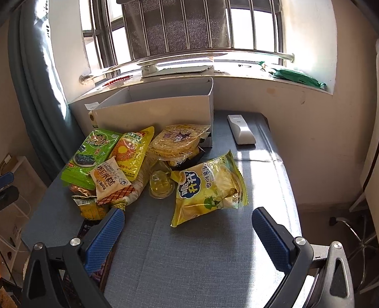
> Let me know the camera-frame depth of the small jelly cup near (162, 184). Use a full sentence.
The estimated depth of the small jelly cup near (162, 184) from the camera is 25.3 cm.
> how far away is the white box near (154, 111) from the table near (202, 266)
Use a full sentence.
Measured in 3D, the distance from the table near (202, 266) to the white box near (154, 111) is 28.7 cm.
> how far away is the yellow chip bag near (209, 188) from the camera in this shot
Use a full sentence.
The distance between the camera and the yellow chip bag near (209, 188) comes out to 19.5 cm.
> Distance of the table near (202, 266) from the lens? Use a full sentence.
The camera sees the table near (202, 266) at a depth of 15.3 cm.
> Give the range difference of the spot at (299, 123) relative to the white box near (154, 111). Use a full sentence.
In this image, the spot at (299, 123) is behind the white box near (154, 111) by roughly 15.5 cm.
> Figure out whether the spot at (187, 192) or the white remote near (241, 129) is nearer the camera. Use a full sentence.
Weighing the white remote near (241, 129) against the spot at (187, 192) for camera distance, the nearer is the spot at (187, 192).
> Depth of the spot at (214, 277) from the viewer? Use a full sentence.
In camera coordinates, the spot at (214, 277) has a depth of 14.0 cm.
